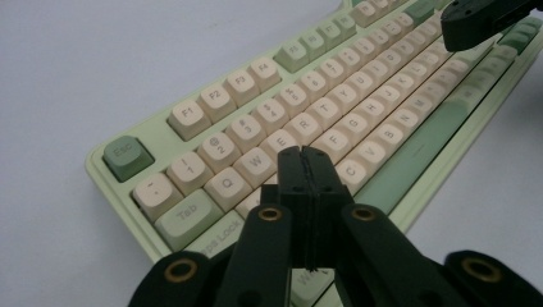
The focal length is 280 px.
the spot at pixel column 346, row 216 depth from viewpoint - 2.6 in.
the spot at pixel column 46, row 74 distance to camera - 8.4 in.
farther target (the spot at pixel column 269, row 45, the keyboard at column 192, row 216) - The spot at pixel column 269, row 45.
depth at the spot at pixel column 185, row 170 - 5.3 in.
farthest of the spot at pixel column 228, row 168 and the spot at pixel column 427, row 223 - The spot at pixel column 427, row 223.
